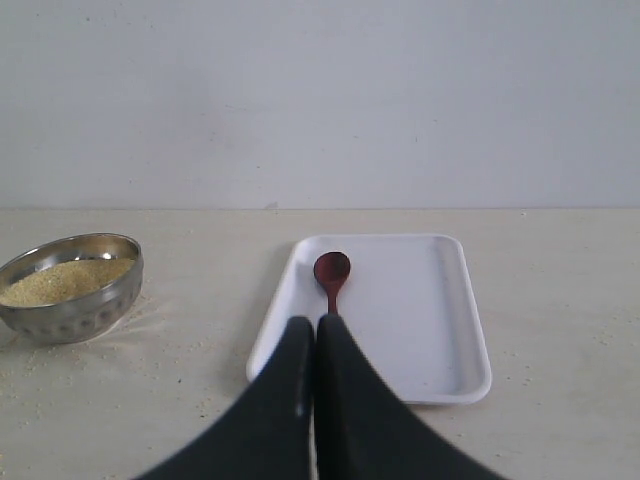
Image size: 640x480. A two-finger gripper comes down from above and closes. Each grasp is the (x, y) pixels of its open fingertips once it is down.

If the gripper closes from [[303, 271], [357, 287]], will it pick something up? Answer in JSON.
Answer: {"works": true}

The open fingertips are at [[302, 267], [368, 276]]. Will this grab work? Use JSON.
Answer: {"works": true}

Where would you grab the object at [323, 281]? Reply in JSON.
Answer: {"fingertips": [[305, 273], [357, 282]]}

